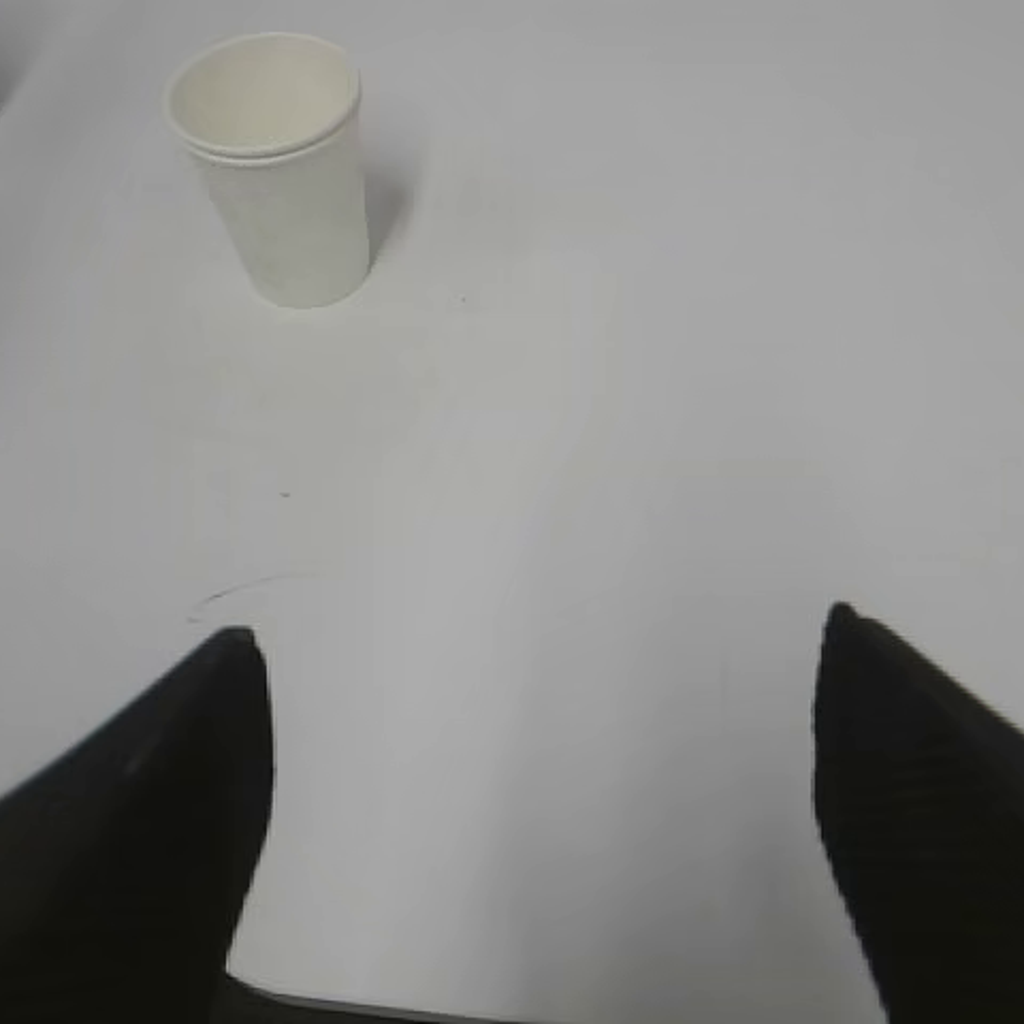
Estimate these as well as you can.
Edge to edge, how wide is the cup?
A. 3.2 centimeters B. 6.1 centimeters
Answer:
B
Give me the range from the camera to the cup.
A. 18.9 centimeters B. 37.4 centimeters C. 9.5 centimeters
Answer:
B
